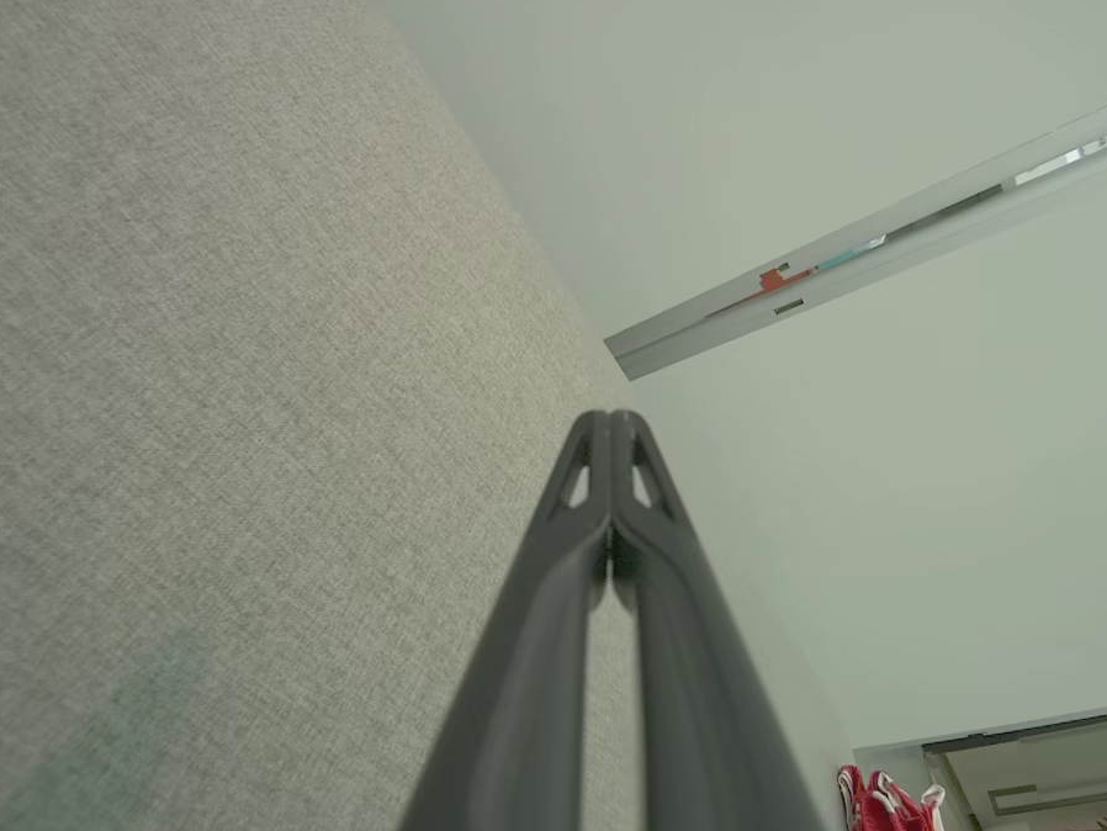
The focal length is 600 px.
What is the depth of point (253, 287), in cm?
19.2
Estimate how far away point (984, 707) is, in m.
1.076
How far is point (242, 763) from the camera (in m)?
0.144
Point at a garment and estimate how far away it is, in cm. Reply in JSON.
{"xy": [890, 820], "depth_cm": 50.6}
